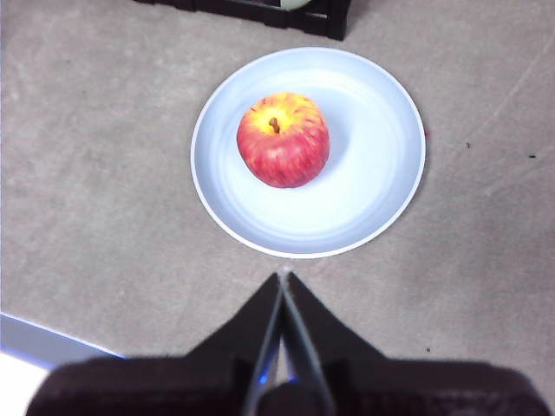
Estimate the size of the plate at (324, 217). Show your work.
Actual size: about 19.8 cm
Edge pixels: (191, 152), (424, 152)
Size in the image = 424 - 191 = 233 px
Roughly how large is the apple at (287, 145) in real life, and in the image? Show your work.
Actual size: about 7.3 cm
Edge pixels: (259, 101), (310, 179)
Size in the image = sqrt((310 - 259)^2 + (179 - 101)^2) = 93 px
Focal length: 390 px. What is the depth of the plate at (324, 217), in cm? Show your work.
Depth = focal length * actual size / size in the image = 390 * 19.8 / 233 = 33.1 cm
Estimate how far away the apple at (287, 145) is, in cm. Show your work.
Depth = focal length * actual size / size in the image = 390 * 7.3 / 93 = 30.6 cm
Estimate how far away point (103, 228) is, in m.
0.35
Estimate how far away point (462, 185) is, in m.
0.33
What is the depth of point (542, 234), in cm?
31.4
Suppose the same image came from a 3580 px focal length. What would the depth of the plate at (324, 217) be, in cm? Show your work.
Depth = focal length * actual size / size in the image = 3580 * 19.8 / 233 = 304.2 cm
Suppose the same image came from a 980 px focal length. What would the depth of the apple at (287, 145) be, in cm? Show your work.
Depth = focal length * actual size / size in the image = 980 * 7.3 / 93 = 76.9 cm
